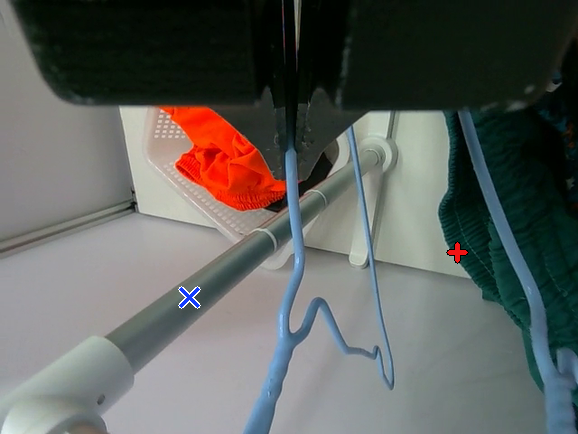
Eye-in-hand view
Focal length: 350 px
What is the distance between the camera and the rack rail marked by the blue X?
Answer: 17.2 centimetres
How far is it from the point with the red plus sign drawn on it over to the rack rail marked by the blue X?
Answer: 19.3 centimetres
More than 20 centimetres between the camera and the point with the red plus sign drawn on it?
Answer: Yes
